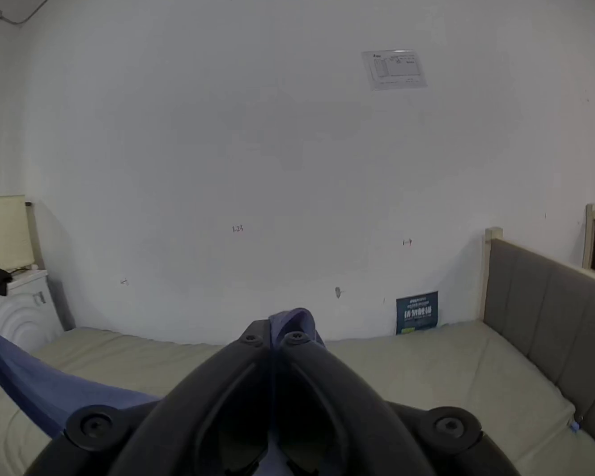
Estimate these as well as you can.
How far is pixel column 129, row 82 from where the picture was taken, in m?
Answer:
Looks like 0.830 m.
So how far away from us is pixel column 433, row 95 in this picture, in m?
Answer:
The depth is 0.756 m.
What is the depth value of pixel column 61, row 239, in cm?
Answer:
Pixel column 61, row 239 sits about 103.3 cm away.
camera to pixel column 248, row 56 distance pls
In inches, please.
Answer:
Somewhere near 30.8 in.
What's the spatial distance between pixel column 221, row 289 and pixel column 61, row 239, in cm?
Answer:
Looks like 106.9 cm.
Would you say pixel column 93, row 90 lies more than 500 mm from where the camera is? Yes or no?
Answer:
Yes.
